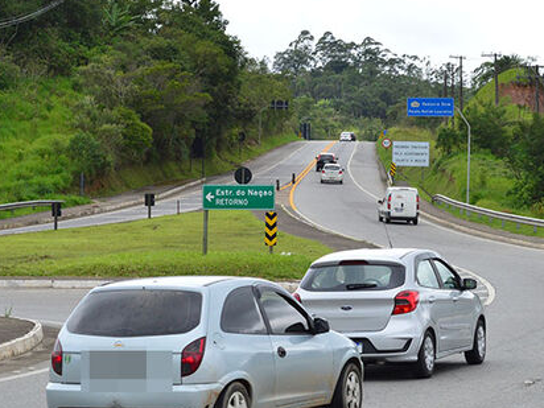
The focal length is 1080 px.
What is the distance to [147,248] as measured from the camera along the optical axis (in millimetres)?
36694

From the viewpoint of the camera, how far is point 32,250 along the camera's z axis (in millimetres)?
36390

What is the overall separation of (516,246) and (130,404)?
3970 centimetres

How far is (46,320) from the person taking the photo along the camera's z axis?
2089 centimetres

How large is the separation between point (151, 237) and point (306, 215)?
61.1 ft

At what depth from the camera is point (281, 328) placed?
30.1ft

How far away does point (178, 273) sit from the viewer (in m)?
27.1

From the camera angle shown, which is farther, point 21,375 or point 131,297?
point 21,375

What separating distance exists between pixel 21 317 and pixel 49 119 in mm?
58161

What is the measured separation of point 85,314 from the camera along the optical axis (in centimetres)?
846

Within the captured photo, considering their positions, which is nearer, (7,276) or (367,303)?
(367,303)

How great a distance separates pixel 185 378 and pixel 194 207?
60845 mm

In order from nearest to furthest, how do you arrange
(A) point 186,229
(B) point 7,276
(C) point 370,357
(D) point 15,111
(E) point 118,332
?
(E) point 118,332, (C) point 370,357, (B) point 7,276, (A) point 186,229, (D) point 15,111

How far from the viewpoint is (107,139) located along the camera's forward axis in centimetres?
7429

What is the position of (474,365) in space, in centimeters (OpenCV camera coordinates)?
(269, 214, 1432)

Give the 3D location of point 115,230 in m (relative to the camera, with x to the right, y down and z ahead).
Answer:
(-6.98, 1.18, 48.83)

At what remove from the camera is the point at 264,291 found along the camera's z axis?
934cm

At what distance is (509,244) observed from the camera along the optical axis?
46634 millimetres

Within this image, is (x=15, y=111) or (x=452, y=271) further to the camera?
(x=15, y=111)

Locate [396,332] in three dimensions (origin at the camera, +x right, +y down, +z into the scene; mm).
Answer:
(1457, 1496, 12627)

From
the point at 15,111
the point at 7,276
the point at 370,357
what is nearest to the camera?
the point at 370,357

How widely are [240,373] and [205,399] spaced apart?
0.48 metres

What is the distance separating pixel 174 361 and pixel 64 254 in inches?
1090
